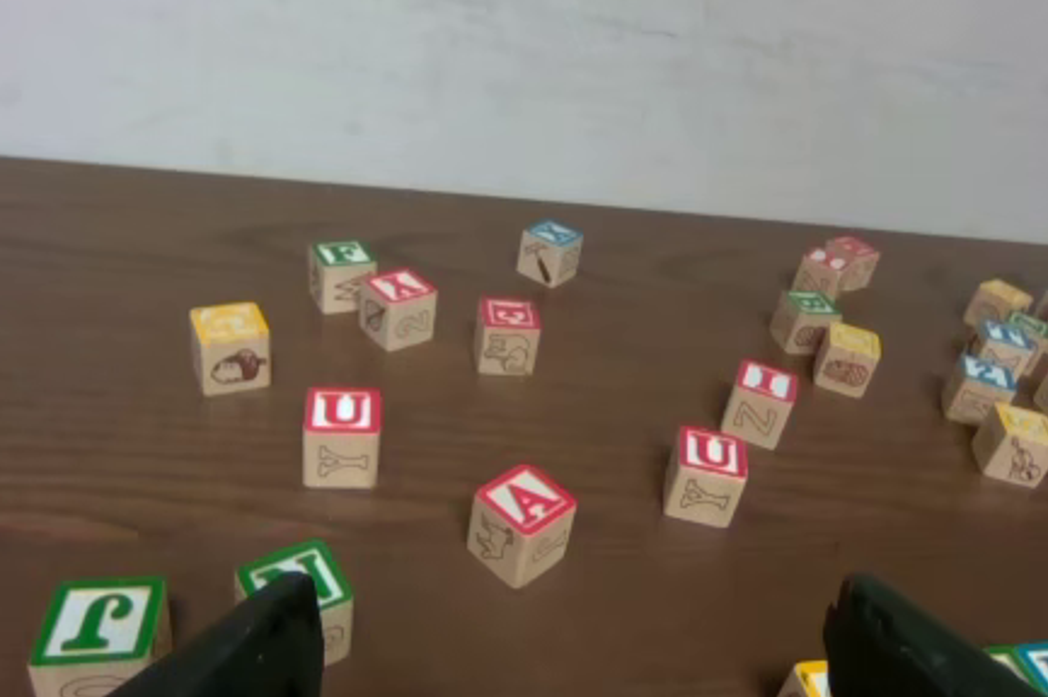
Teleop here, how wide is the red-faced cube at (705, 475) so I can set the jaws?
(A) 1.3 inches (B) 2.7 inches
(A)
Checking: how far is the green-lettered cube at (105, 640) from my camera right now?
(A) 3.8 inches (B) 5.8 inches (C) 8.8 inches (D) 2.5 inches
(C)
How far is the yellow-faced cube at (233, 364) away from the green-lettered cube at (105, 640)?
(A) 6.2 inches (B) 12.2 inches
(A)
